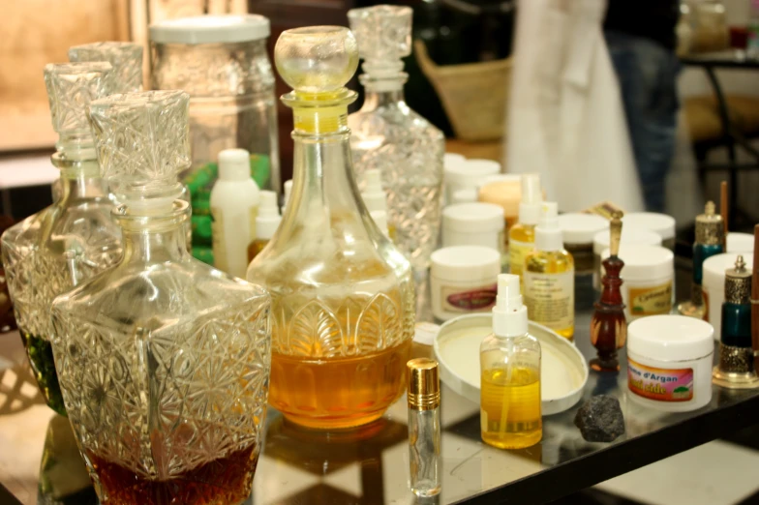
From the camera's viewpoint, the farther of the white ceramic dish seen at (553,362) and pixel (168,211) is the white ceramic dish seen at (553,362).
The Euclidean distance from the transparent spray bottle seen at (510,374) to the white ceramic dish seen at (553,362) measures 12.0 centimeters.
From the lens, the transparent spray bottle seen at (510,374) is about 97.3 centimeters away.
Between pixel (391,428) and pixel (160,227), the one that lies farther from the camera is pixel (391,428).
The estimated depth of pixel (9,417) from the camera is 106.3 centimeters.
